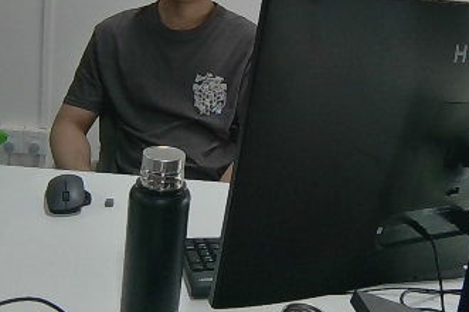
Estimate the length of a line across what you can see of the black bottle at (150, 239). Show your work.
Actual span ≈ 6.4 cm
Endpoints: (127, 237), (183, 242)
Apparent span = √((183 - 127)² + (242 - 237)²) = 56 px
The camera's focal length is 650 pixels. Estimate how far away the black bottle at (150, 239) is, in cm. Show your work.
Depth = focal length × actual span / apparent span = 650 × 6.4 / 56 = 74.3 cm
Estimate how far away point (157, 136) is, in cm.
154.5
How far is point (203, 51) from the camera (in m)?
1.573
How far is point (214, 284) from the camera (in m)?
0.629
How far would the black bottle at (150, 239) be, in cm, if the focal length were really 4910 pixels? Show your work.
Depth = focal length × actual span / apparent span = 4910 × 6.4 / 56 = 561.1 cm
